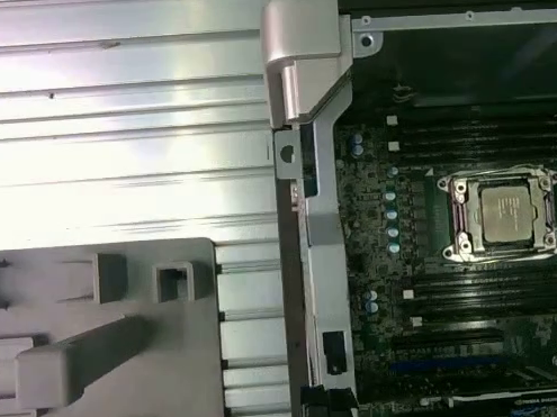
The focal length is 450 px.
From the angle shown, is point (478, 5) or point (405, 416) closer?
point (478, 5)

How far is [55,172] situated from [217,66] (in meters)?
0.163

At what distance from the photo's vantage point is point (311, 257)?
0.663ft

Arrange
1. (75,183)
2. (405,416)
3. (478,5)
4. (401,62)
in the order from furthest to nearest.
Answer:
(75,183), (405,416), (401,62), (478,5)

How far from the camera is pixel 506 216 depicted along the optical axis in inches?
13.56

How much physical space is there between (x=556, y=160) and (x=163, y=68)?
1.104 feet

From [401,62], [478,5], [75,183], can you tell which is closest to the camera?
[478,5]

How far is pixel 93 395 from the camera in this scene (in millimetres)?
356

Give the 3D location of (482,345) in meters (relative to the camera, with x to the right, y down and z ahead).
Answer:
(0.163, 0.110, 0.341)

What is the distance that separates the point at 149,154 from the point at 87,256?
0.327ft

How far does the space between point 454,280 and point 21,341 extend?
0.346m

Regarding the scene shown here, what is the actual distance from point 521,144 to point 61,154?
38.2cm

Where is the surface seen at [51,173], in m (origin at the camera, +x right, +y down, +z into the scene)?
(-0.191, -0.029, 0.385)

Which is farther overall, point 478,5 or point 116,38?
point 116,38

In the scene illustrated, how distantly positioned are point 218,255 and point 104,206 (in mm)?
105

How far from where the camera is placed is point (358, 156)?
359 millimetres

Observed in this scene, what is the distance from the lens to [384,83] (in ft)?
1.007

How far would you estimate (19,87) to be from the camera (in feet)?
1.288

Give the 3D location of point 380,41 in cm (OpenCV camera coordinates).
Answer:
(4.9, -8.0, 21.6)

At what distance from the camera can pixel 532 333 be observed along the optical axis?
34.2 cm

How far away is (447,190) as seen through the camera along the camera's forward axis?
0.354 meters

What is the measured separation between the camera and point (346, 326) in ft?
0.653

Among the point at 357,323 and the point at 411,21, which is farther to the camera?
the point at 357,323
